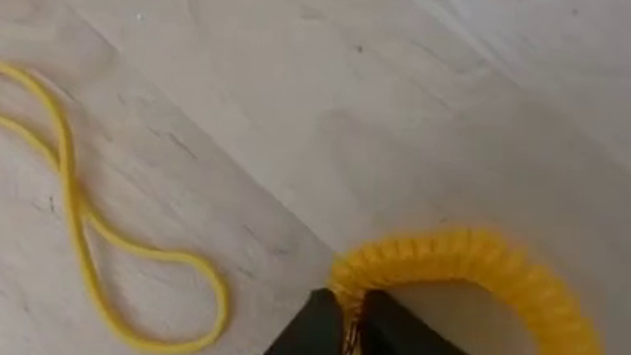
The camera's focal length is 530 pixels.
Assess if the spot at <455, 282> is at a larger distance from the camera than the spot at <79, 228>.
no

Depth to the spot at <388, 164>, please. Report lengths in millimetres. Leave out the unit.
104

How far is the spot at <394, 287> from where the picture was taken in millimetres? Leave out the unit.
106

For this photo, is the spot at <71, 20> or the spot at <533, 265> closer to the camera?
spot at <533, 265>

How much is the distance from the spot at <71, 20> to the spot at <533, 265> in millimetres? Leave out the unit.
111

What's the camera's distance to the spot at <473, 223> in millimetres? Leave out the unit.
101

